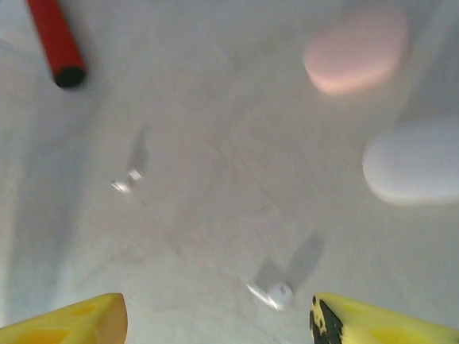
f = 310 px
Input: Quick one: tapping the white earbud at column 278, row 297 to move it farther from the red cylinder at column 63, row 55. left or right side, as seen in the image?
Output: left
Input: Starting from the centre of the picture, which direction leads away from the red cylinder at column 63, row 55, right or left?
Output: right
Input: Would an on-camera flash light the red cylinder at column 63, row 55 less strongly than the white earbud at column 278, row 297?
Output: yes
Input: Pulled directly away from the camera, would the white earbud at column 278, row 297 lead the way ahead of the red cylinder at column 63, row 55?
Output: no
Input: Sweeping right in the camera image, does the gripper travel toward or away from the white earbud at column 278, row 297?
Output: toward
